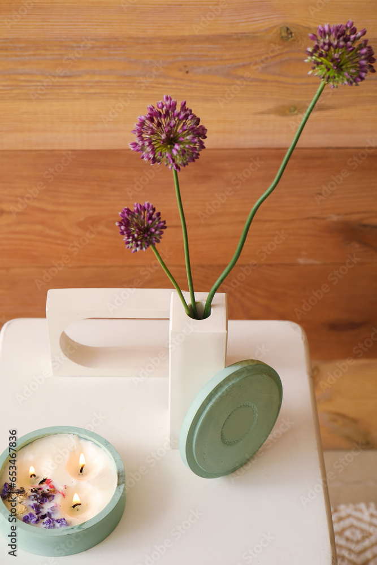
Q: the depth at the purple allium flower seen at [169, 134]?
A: 65.7 cm
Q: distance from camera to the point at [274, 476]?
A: 78.1 cm
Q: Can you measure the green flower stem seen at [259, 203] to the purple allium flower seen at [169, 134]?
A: 9.2 cm
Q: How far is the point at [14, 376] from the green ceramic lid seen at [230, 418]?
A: 23.9 cm
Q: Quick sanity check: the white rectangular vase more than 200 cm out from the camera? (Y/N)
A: N
